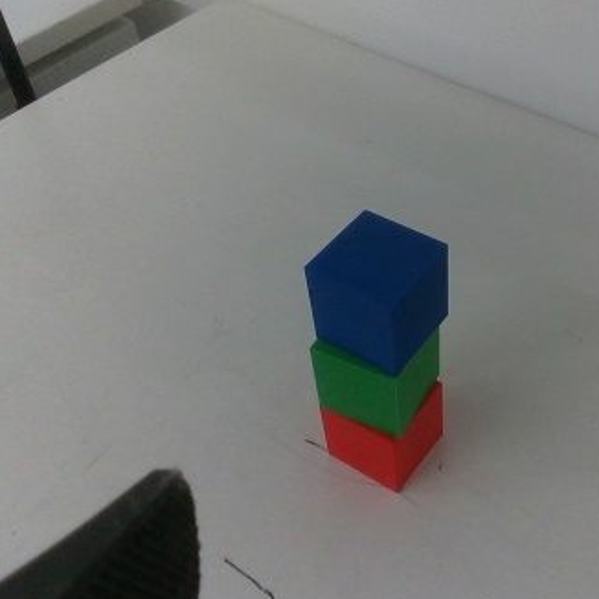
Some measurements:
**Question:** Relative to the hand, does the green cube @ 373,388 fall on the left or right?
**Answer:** Left.

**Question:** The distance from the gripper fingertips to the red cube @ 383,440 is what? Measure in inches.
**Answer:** 13.2 inches.

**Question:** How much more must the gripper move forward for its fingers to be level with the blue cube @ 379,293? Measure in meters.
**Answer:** 0.253 meters.

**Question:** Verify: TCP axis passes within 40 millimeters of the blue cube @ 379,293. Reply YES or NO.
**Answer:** NO.

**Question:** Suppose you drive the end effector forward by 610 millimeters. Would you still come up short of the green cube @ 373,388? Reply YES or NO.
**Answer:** NO.

